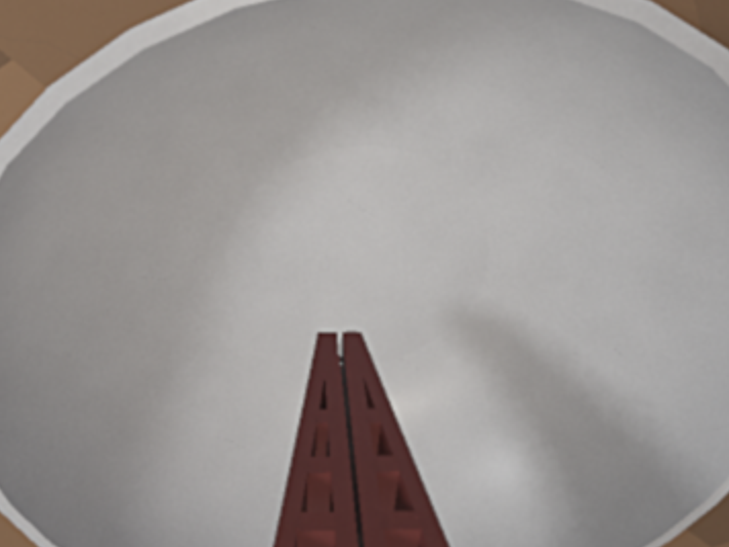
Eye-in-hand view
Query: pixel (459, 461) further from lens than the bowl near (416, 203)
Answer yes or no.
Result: yes
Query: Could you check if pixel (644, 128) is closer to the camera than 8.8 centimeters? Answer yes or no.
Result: no
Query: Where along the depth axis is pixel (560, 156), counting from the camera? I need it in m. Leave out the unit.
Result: 0.161
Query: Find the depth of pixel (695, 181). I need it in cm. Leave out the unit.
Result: 14.5
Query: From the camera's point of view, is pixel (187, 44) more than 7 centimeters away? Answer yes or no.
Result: yes
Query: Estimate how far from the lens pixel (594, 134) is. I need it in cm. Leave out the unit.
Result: 15.1
